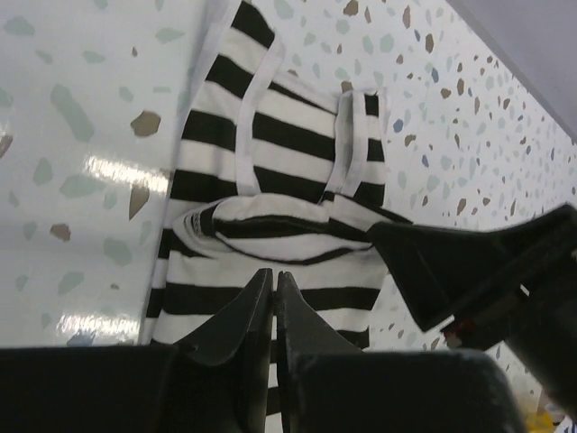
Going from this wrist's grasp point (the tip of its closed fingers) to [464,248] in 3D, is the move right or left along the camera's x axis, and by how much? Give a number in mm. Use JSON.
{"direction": "right", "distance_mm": 106}

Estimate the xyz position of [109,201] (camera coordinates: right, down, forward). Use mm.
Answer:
(-110, -11, 208)

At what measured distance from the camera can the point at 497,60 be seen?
442 millimetres

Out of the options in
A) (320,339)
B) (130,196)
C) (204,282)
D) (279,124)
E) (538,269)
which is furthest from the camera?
(279,124)

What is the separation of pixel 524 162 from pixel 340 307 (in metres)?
0.397

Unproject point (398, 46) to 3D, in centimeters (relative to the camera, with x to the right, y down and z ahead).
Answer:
(10.0, -16.6, 33.6)

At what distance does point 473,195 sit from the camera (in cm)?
43.9

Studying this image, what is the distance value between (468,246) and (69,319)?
233mm

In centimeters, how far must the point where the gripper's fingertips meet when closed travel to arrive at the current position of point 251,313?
5.3

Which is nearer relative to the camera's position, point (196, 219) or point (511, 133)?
point (196, 219)

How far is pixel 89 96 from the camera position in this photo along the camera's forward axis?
197mm

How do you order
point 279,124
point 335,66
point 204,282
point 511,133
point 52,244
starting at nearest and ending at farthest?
1. point 52,244
2. point 204,282
3. point 279,124
4. point 335,66
5. point 511,133

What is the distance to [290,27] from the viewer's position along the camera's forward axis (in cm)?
26.7

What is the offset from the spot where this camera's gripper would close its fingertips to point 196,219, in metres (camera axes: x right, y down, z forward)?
(-0.050, -0.024, 0.061)

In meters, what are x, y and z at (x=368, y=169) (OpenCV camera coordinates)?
(0.063, -0.043, 0.302)

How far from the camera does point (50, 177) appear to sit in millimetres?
191

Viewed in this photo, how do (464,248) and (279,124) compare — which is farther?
(279,124)

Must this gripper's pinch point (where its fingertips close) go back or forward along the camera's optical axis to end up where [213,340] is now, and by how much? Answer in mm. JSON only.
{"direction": "back", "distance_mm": 71}

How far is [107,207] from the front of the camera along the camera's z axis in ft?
0.682

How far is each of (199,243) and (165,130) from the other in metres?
0.075

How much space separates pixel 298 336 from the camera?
80mm

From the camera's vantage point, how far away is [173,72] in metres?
0.222

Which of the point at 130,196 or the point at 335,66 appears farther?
the point at 335,66

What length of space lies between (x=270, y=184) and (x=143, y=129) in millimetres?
96

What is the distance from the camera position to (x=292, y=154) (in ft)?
0.913

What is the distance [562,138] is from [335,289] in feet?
1.768

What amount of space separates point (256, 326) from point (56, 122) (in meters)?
0.177
